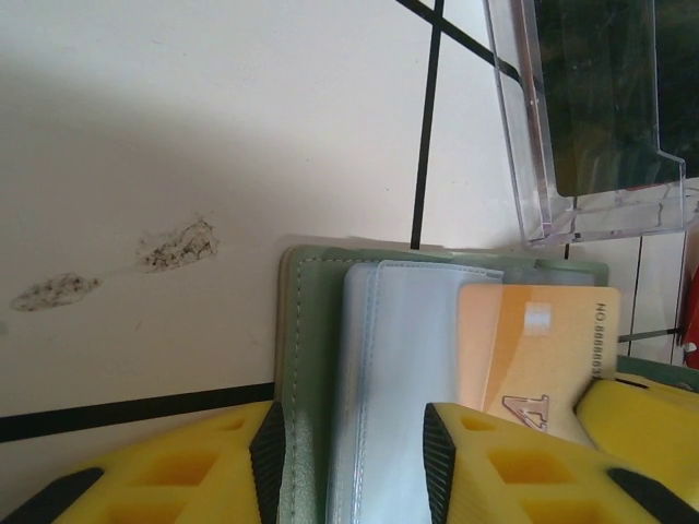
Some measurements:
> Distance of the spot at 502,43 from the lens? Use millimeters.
The spot at 502,43 sits about 143 millimeters away.
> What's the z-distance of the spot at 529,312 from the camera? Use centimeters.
It's roughly 13.6 centimeters from the lens.
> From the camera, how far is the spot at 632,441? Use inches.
Approximately 4.9 inches.
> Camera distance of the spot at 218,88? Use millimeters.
Roughly 82 millimeters.
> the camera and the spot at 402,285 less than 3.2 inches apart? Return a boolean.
false
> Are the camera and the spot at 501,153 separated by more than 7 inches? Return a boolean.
false
